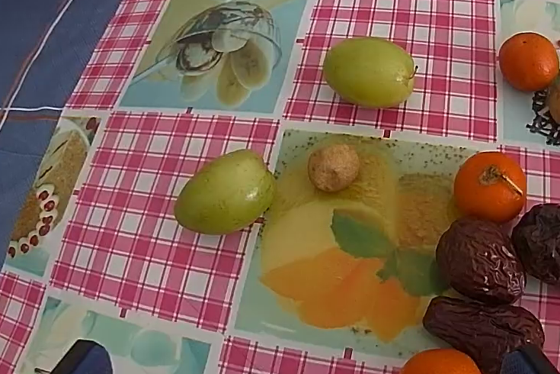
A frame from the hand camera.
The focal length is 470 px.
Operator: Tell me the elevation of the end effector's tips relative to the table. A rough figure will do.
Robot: ~9 cm
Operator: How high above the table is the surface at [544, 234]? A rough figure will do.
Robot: ~3 cm
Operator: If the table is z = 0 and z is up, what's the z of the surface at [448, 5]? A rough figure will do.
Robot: ~0 cm
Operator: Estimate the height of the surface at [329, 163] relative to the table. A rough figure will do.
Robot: ~2 cm
